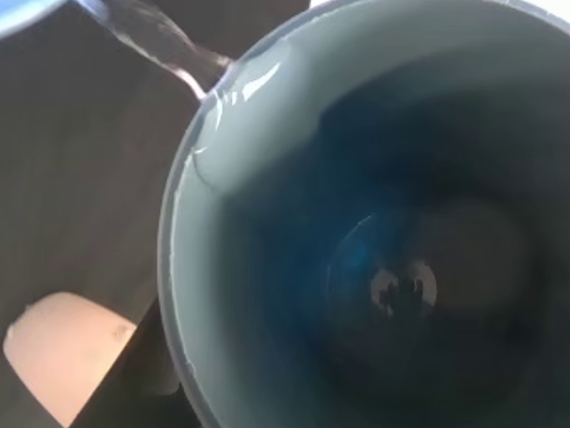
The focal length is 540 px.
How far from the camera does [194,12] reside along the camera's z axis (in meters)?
0.319

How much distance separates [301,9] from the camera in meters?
0.415

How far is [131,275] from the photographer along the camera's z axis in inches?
17.42

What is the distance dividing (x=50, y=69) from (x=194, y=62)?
0.340 feet

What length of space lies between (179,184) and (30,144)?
22.8 centimetres

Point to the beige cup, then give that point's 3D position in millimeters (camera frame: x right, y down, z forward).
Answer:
(71, 355), at (-127, 86, 344)

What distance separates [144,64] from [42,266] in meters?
0.133

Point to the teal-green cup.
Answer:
[430,263]

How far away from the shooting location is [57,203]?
0.316 meters

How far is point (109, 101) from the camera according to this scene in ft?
0.988

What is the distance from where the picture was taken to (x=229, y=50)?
1.232 ft

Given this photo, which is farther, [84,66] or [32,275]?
[32,275]

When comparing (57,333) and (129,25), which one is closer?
(129,25)

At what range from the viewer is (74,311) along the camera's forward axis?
0.361 m

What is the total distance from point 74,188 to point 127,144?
4.0cm

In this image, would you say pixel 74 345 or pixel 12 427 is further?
pixel 12 427

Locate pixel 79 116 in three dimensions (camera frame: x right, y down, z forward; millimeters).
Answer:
(-99, -47, 289)

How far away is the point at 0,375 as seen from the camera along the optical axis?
0.371 m

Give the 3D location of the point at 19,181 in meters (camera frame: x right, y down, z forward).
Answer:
(-0.125, -0.015, 0.282)
